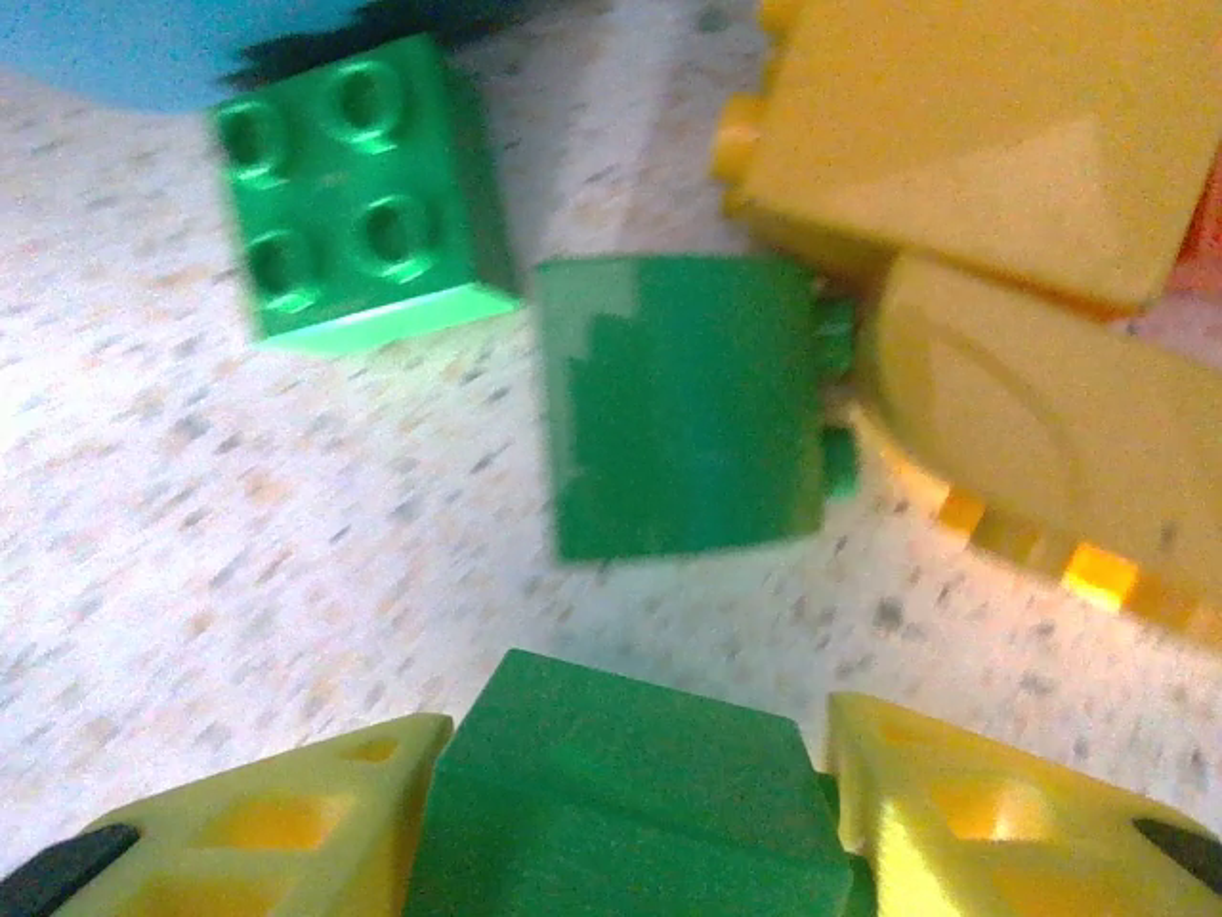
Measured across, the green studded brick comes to 3.4 centimetres.
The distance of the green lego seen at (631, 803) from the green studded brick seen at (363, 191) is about 7.6 centimetres.
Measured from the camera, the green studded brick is 9.1 centimetres away.
